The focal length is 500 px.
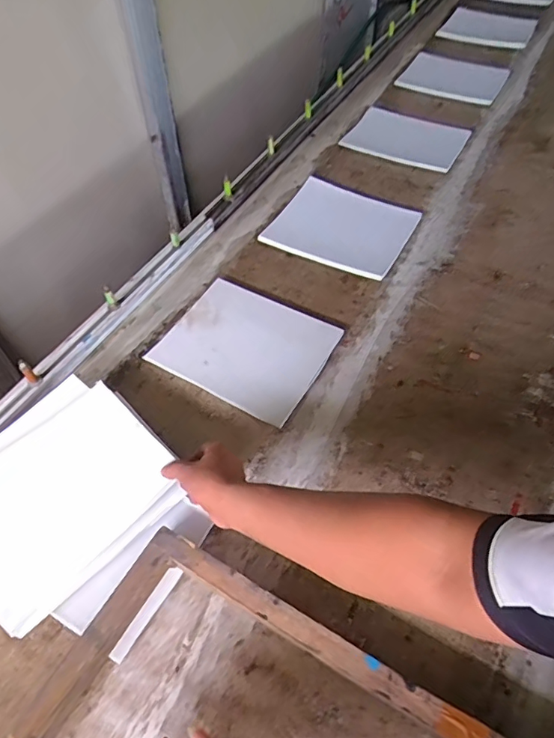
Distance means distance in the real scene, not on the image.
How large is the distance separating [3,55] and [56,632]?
3.357ft

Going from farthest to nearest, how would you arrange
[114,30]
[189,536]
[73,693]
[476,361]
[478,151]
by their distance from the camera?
[478,151]
[114,30]
[476,361]
[189,536]
[73,693]

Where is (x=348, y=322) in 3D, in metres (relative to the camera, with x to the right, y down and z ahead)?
(0.128, -0.082, 0.888)

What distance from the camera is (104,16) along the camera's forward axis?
1001 mm

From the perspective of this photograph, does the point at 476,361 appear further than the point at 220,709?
Yes

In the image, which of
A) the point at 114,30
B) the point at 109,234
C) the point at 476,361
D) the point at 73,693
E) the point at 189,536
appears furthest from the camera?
the point at 109,234

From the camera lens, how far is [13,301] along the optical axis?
117.1 cm

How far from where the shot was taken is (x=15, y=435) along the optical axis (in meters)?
0.709

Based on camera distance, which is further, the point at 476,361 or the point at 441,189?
the point at 441,189

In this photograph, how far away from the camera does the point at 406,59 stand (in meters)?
1.365

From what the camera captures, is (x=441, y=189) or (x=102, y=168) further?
(x=102, y=168)

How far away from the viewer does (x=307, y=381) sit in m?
0.800

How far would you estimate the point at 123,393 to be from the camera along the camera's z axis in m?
0.791

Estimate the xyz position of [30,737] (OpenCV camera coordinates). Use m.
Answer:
(-0.251, 0.375, 0.505)

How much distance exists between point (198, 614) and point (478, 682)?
13.08 inches

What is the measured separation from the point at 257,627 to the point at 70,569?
24.0 cm

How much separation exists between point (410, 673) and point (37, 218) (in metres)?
1.144

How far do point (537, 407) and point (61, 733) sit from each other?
2.450 ft

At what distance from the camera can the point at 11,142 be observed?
3.420 feet

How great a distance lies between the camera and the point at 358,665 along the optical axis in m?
0.531

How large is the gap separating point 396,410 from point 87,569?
481 mm

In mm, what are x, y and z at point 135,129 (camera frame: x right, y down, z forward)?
(-339, -571, 1184)

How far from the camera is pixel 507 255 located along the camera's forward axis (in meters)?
0.943
